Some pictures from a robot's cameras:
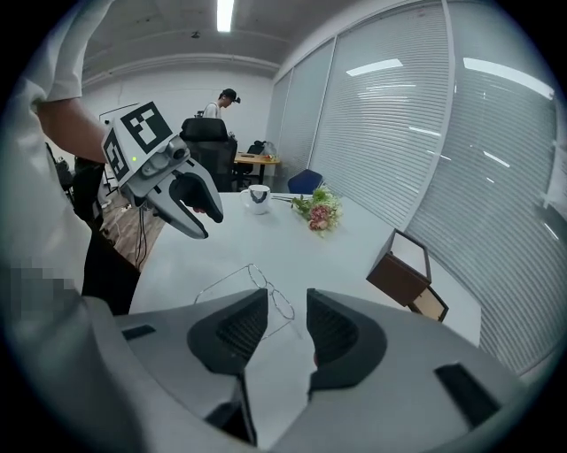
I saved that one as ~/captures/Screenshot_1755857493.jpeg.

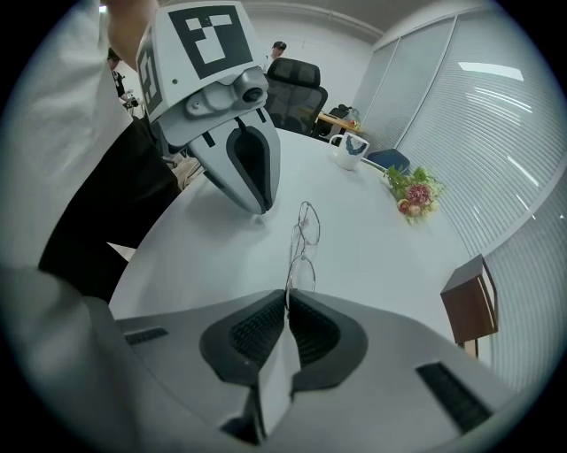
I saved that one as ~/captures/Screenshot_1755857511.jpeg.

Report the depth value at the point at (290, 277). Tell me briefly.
Around 14.3 centimetres.
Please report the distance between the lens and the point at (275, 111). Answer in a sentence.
It's about 81.1 centimetres away.
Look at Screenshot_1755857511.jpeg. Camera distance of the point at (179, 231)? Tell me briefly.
About 14.3 centimetres.
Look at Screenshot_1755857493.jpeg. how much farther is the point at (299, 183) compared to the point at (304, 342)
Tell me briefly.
Approximately 110.4 centimetres.
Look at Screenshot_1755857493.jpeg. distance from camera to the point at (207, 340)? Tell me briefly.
4.3 centimetres.
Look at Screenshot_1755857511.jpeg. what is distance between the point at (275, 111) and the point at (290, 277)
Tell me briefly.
Roughly 112.8 centimetres in a straight line.
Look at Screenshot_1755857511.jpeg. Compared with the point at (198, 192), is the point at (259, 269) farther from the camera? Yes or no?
No.
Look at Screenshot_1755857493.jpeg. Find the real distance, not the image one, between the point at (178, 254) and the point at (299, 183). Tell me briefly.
Straight line: 118.3 centimetres.
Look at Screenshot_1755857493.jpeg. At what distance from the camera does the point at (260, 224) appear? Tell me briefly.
43.4 centimetres or so.
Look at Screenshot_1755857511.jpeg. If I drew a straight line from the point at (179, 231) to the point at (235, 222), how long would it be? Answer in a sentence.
It's about 7.4 centimetres.
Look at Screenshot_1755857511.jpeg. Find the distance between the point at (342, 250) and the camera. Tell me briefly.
18.1 centimetres from the camera.
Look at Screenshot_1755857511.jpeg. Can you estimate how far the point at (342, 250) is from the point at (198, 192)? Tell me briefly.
Roughly 23.7 centimetres.
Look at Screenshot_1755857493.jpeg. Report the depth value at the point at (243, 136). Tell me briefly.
About 269.4 centimetres.
